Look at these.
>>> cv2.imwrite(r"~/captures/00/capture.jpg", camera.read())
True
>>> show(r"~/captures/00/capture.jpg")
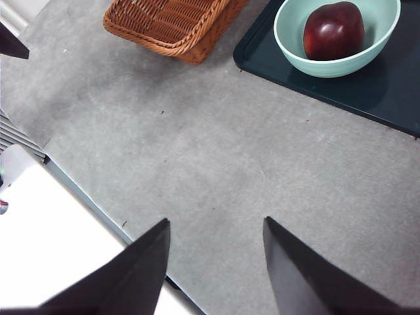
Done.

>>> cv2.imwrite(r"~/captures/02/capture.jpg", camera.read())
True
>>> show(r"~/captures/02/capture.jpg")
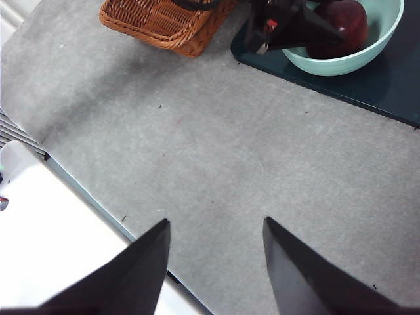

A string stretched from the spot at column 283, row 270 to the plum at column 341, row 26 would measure 26.5 cm.
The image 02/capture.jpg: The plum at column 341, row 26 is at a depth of 28.2 cm.
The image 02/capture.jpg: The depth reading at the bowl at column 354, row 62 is 28.1 cm.
